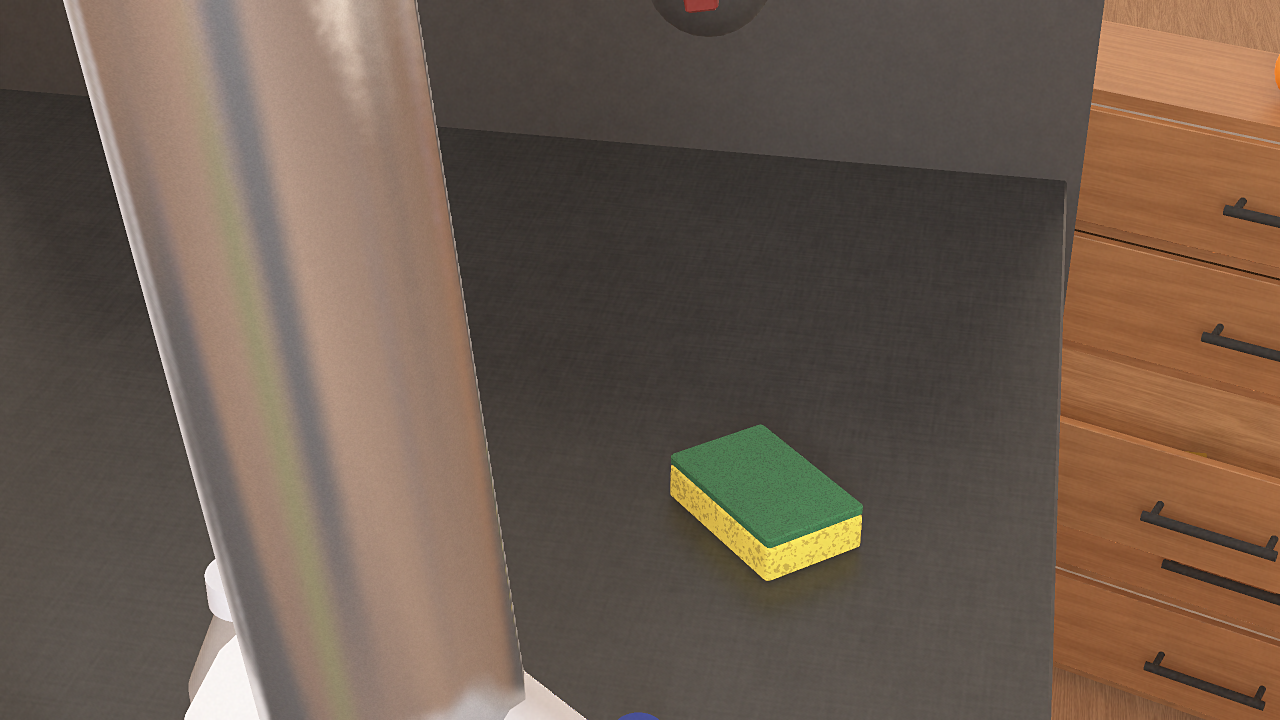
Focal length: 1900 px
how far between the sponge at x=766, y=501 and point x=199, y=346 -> ~60.5 cm.
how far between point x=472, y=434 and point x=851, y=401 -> ~69.6 cm.
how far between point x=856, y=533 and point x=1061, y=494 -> ~105.8 cm.
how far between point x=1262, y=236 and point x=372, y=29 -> ~166.5 cm.
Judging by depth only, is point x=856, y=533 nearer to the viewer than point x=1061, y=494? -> Yes.
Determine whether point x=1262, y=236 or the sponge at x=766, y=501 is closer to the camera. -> The sponge at x=766, y=501.
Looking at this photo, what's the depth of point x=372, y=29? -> ~42.0 cm.
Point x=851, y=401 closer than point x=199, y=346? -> No.
